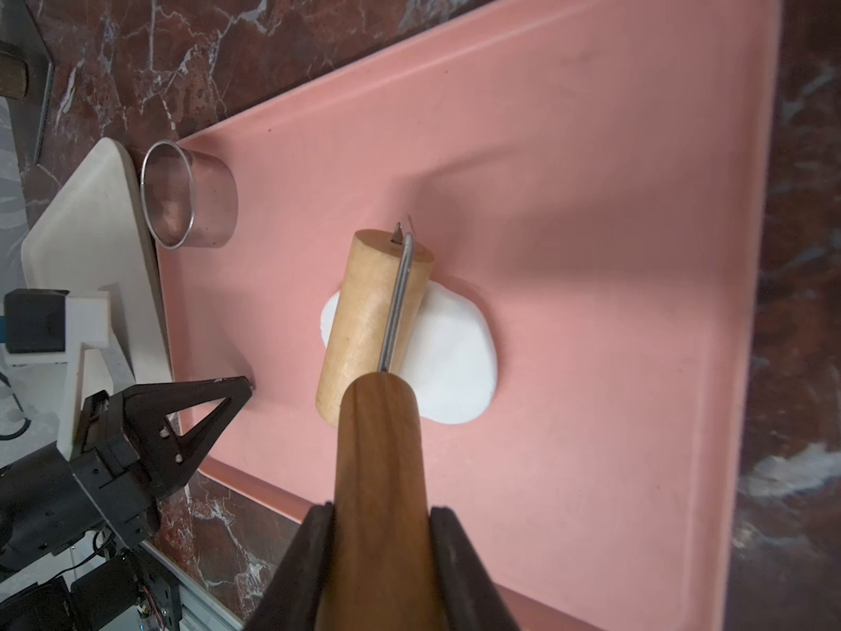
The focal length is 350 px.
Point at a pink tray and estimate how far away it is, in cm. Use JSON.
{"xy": [561, 134], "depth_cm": 14.9}
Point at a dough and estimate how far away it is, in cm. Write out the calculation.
Position in the image: (449, 366)
Edges: (435, 421), (471, 302)
Apparent size = √((471 - 435)² + (421 - 302)²) = 124 px
Physical size ≈ 6.5 cm
Depth = focal length × physical size / apparent size = 350 × 6.5 / 124 = 18.3 cm
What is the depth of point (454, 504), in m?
0.20
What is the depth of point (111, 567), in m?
0.46
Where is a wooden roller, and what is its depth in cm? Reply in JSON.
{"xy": [375, 255], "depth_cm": 15.0}
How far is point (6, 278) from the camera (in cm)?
58.2
